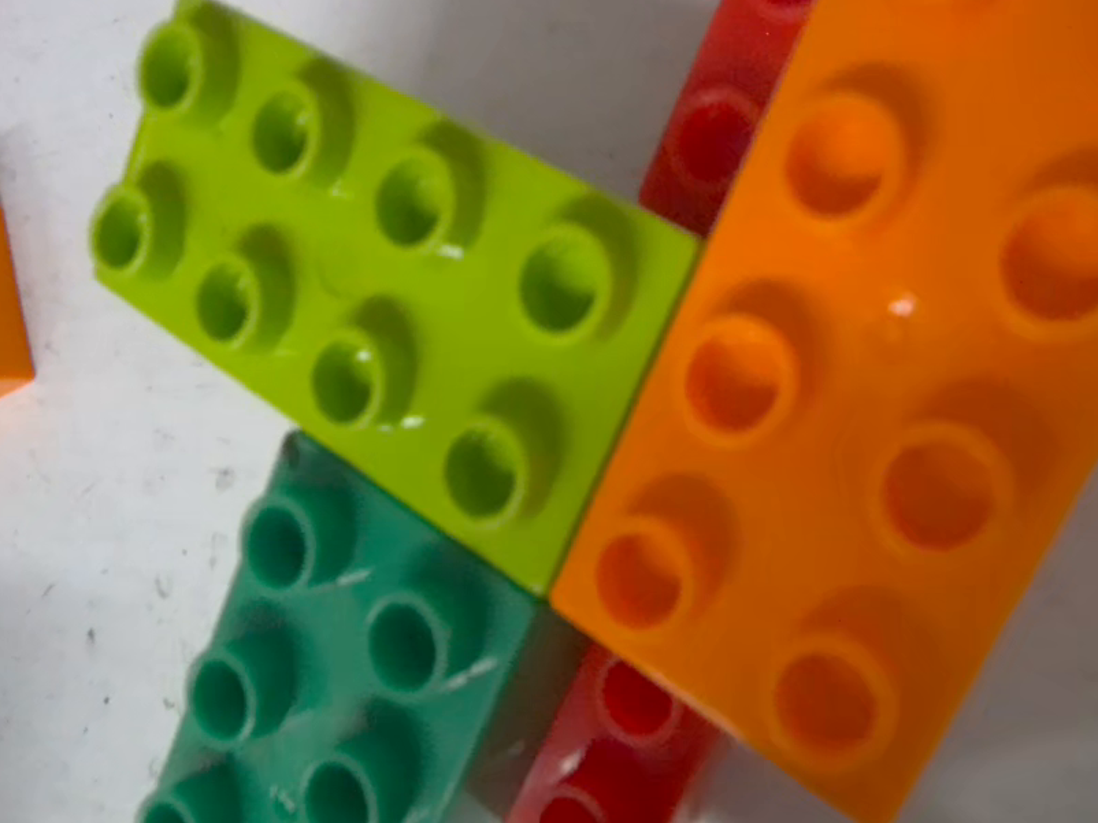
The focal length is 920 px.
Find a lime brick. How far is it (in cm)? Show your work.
Pixel: (407, 290)
Opposite edges: (295, 422), (446, 116)
Apparent size = sqrt((446 - 295)^2 + (422 - 116)^2) = 341 px
Physical size ≈ 3.0 cm
Distance from the camera = focal length * physical size / apparent size = 920 * 3.0 / 341 = 8.1 cm
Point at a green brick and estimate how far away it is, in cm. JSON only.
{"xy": [307, 801], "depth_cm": 8.6}
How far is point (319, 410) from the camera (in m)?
0.086
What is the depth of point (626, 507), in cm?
7.6
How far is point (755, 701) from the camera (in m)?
0.072
